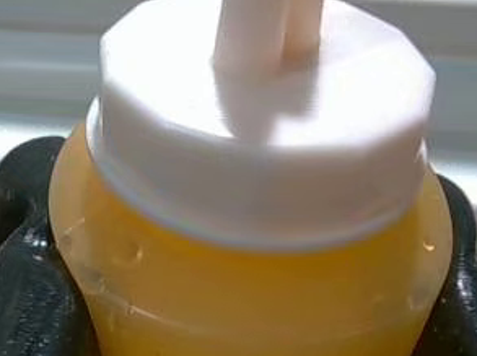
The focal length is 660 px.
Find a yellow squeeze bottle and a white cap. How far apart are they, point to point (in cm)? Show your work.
Yellow squeeze bottle: pixel (251, 218), depth ≈ 5.7 cm
White cap: pixel (298, 156), depth ≈ 5.5 cm
Difference across the image ≈ 0.6 cm
Depth difference = 5.7 - 5.5 = 0.2 cm
Distance = √(difference across the image² + depth difference²) = √(0.6² + 0.2²) = 0.6 cm
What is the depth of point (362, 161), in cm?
5.6
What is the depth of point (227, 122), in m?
0.057
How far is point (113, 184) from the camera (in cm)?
6.3
